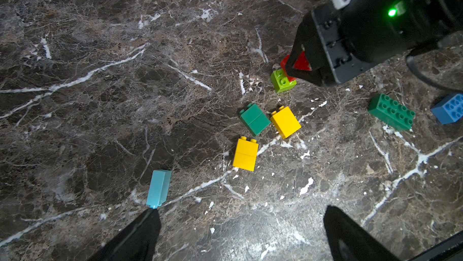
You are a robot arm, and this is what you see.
| the dark green brick at pixel [254, 119] L-R distance from jaws | 2.4 centimetres to the right |
| the pale blue brick at pixel [158, 188] approach depth from fingertips | 9.1 centimetres |
| forward end effector travel left to the dark green brick at pixel [254, 119] | 17.4 centimetres |
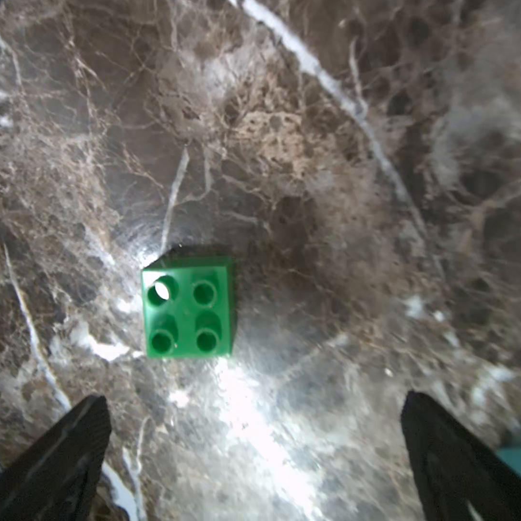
| the green four-stud brick at pixel [189, 310] L-R distance from jaws | 2.2 centimetres to the left |
| the green four-stud brick at pixel [189, 310] approach depth from fingertips | 2.8 centimetres |
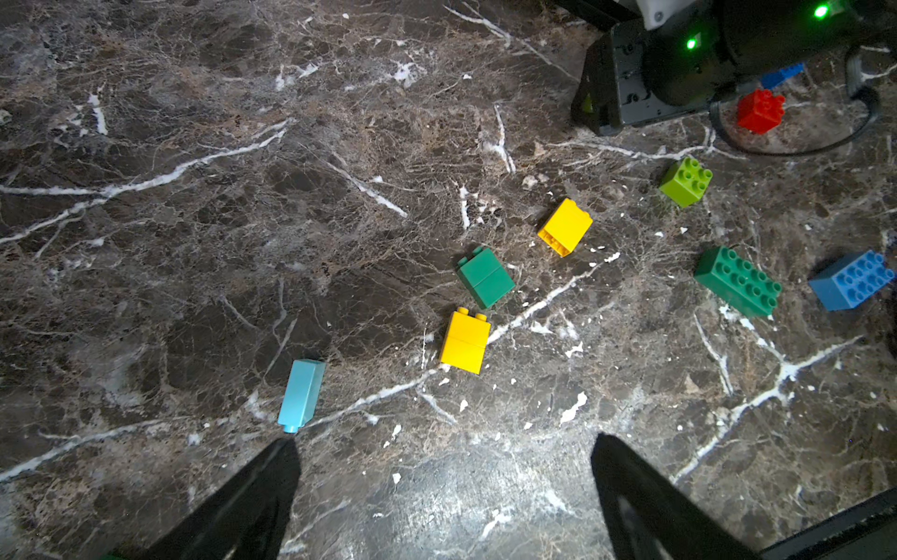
| the pale blue brick at pixel [302, 393] L-R distance from jaws | 9.2 centimetres to the left |
| the pale blue brick at pixel [302, 393] approach depth from fingertips | 9.1 centimetres |
